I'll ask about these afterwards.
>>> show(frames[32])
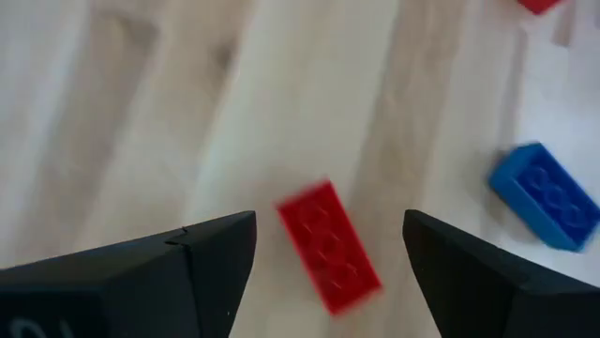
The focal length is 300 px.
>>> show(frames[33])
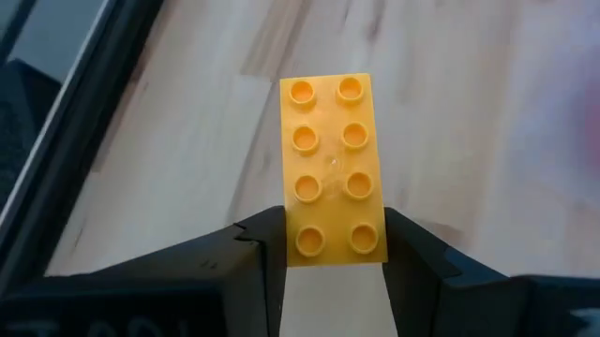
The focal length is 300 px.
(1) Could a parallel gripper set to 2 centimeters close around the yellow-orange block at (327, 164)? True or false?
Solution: false
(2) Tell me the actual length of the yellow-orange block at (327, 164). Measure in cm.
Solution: I make the yellow-orange block at (327, 164) about 6.1 centimeters.
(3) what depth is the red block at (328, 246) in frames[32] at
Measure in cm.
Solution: The red block at (328, 246) in frames[32] sits about 15.5 centimeters away.
